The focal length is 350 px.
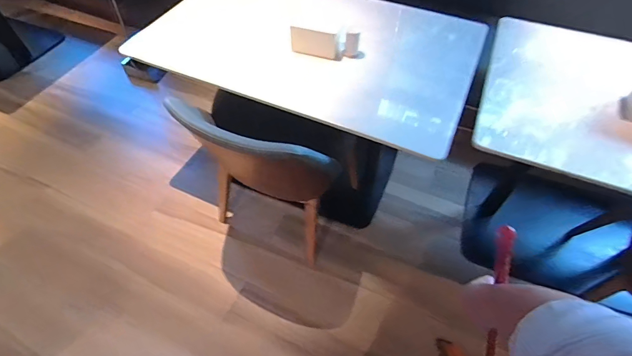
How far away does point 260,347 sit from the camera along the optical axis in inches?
57.18

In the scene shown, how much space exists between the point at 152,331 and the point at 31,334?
1.609ft

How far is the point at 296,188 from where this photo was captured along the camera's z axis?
137.5cm

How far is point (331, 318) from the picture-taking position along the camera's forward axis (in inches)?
61.68

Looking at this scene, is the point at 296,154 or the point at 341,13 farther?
the point at 341,13

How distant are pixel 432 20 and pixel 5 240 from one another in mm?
2259

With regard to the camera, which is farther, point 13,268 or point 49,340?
point 13,268

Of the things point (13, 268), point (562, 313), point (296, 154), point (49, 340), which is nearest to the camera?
point (562, 313)

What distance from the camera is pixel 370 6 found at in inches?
68.62

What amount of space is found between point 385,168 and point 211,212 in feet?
3.091

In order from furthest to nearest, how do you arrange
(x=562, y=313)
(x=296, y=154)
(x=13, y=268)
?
(x=13, y=268), (x=296, y=154), (x=562, y=313)

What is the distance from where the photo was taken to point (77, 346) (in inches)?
57.63

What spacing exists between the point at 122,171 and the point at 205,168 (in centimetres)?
45.6

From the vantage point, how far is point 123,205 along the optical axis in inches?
73.02

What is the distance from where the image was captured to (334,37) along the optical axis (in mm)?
1258

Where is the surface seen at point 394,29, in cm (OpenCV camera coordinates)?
(40.0, -75.8, 179.9)

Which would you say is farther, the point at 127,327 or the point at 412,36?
the point at 412,36

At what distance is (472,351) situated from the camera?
1444 millimetres

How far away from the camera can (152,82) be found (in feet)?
8.353

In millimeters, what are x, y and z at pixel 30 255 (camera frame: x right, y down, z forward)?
(-1361, 371, 1681)

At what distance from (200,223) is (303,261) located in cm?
56.2

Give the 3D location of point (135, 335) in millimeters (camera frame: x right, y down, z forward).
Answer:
(-770, 669, 1499)

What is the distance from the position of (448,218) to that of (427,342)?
621 mm
